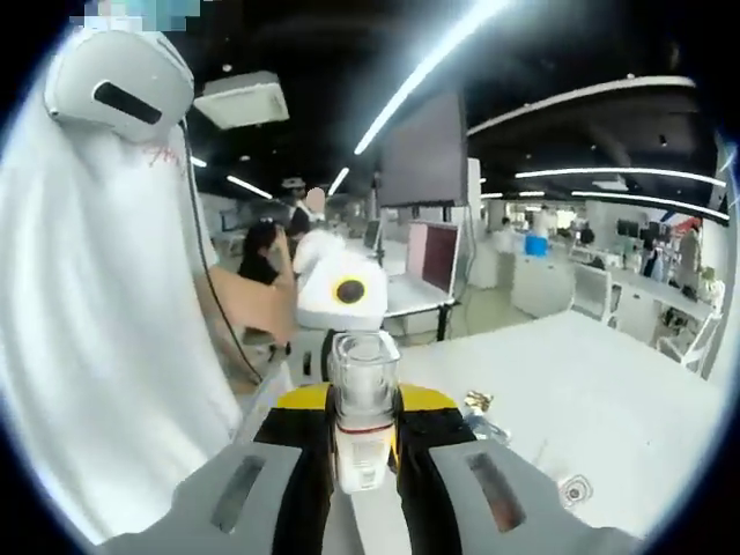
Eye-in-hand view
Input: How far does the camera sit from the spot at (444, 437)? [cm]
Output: About 6.3 centimeters.
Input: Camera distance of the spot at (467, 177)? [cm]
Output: About 53.2 centimeters.
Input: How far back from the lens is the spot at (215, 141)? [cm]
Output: About 329.1 centimeters.
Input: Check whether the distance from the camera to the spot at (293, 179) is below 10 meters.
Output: Yes.
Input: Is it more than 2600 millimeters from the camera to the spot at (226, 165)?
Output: Yes.
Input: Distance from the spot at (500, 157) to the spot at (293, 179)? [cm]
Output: About 459.2 centimeters.
